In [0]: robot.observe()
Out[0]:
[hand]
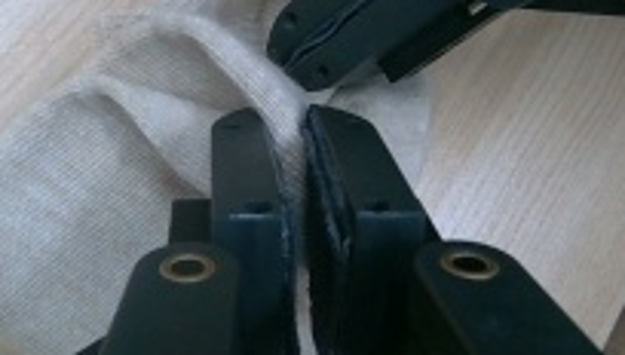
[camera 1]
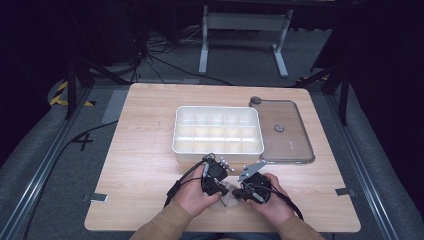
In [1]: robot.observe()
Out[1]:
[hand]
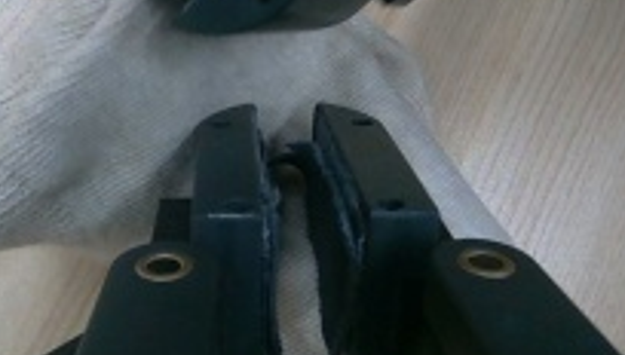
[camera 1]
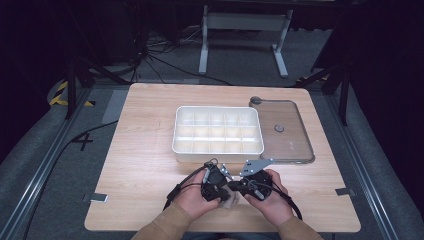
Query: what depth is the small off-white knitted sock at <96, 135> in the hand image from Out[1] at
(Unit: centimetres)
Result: 8.1 centimetres
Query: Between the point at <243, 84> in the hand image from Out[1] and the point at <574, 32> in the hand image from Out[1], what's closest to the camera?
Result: the point at <243, 84> in the hand image from Out[1]
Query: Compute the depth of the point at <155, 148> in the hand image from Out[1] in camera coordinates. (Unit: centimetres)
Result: 8.5 centimetres
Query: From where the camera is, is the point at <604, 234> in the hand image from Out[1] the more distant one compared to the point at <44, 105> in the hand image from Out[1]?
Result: yes
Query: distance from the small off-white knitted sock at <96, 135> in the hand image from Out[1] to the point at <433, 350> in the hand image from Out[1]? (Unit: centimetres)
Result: 4.7 centimetres
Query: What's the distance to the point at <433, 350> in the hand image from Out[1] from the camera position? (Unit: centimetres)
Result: 6.3 centimetres
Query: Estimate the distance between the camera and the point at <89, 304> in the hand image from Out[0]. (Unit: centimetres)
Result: 11.4 centimetres
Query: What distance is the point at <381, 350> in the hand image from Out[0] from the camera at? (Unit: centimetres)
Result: 7.9 centimetres
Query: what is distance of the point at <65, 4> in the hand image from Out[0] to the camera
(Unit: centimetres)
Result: 13.6 centimetres
